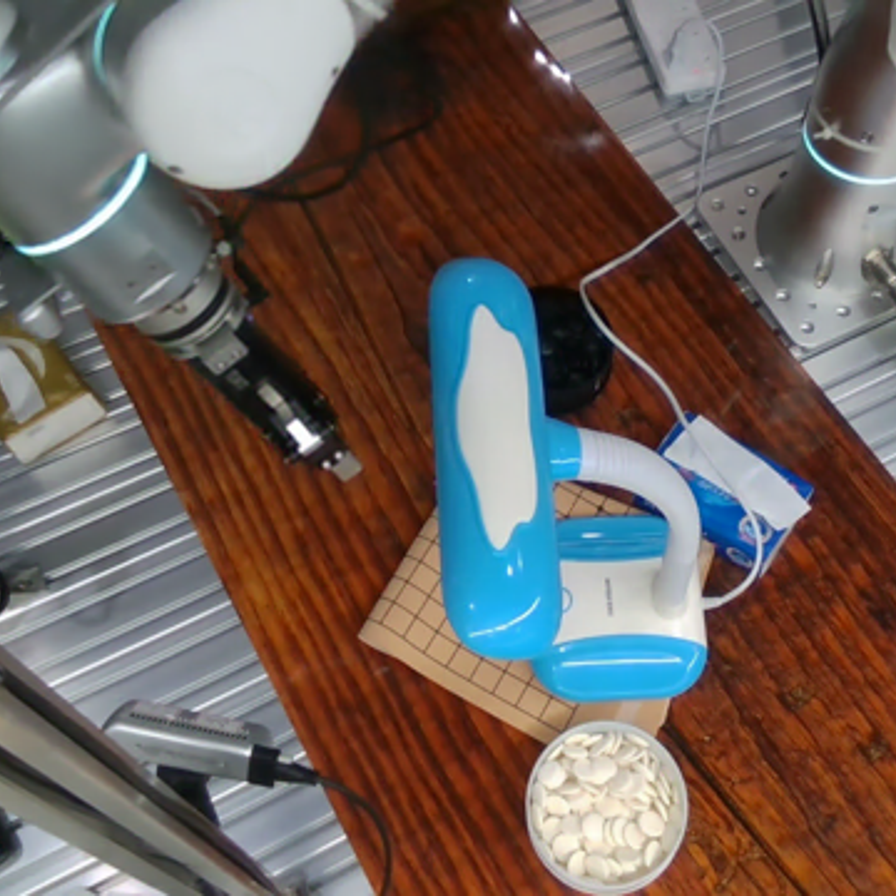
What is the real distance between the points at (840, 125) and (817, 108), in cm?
3.7
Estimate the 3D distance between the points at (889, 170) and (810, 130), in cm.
8.7
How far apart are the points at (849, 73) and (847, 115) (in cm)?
4.1
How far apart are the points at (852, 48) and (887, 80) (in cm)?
4.3
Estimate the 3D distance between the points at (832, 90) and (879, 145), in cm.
6.5
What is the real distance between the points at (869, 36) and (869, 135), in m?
0.098
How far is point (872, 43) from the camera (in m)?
0.954
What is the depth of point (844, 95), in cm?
101.1
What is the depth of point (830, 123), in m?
1.047
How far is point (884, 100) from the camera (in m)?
0.987
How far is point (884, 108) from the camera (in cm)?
99.4
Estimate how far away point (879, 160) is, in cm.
104.7
